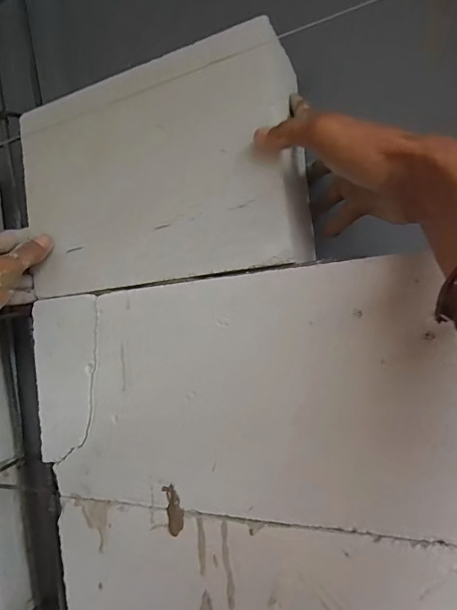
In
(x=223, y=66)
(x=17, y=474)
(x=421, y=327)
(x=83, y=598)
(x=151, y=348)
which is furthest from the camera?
(x=17, y=474)

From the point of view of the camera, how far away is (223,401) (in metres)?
0.346

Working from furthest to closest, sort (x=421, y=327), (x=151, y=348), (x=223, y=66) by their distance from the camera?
(x=151, y=348)
(x=223, y=66)
(x=421, y=327)

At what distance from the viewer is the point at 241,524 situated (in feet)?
1.119

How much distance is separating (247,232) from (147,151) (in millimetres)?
123

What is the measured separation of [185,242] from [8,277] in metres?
0.163

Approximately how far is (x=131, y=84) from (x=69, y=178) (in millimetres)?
112

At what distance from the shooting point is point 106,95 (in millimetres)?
381

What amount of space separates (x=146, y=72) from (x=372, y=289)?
0.275 metres

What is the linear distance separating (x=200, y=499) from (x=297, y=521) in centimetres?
8.7

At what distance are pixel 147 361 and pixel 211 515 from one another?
0.146 meters

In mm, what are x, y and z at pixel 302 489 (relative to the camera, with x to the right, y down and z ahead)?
(59, 146, 320)

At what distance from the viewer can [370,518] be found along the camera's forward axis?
301 mm

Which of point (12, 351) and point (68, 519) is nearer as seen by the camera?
point (68, 519)

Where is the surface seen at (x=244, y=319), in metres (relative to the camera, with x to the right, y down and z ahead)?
(0.013, 0.012, 0.336)

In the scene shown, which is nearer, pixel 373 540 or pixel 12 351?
pixel 373 540

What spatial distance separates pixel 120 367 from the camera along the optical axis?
38.9 cm

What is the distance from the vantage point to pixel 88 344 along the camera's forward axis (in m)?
0.402

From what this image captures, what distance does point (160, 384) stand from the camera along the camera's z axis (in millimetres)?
374

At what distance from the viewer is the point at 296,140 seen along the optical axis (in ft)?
0.920

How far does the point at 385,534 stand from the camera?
0.970 feet

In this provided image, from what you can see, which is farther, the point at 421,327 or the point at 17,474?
the point at 17,474

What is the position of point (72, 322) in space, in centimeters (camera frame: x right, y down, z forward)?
(-15.7, 1.8, 41.0)
